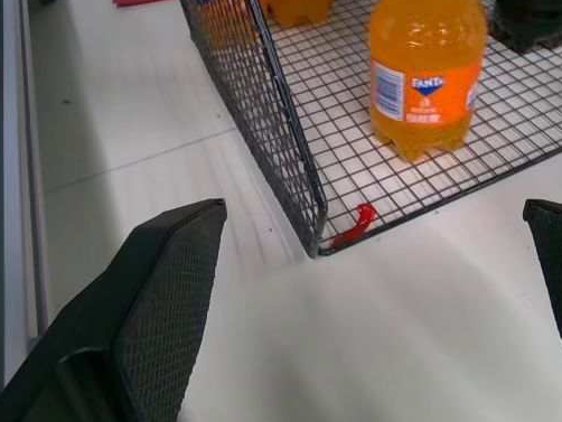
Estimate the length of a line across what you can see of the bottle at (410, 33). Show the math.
Actual span ≈ 5.8 cm
Endpoints: (369, 34), (485, 33)
Apparent span = √((485 − 369)² + (34 − 33)²) = 116 px
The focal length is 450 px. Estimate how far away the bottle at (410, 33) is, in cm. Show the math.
Depth = focal length × actual span ÷ apparent span = 450 × 5.8 ÷ 116 = 22.5 cm
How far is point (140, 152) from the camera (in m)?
0.295
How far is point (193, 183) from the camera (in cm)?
27.5
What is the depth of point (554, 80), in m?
0.332
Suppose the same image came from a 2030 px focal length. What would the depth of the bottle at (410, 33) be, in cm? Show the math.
Depth = focal length × actual span ÷ apparent span = 2030 × 5.8 ÷ 116 = 101.5 cm
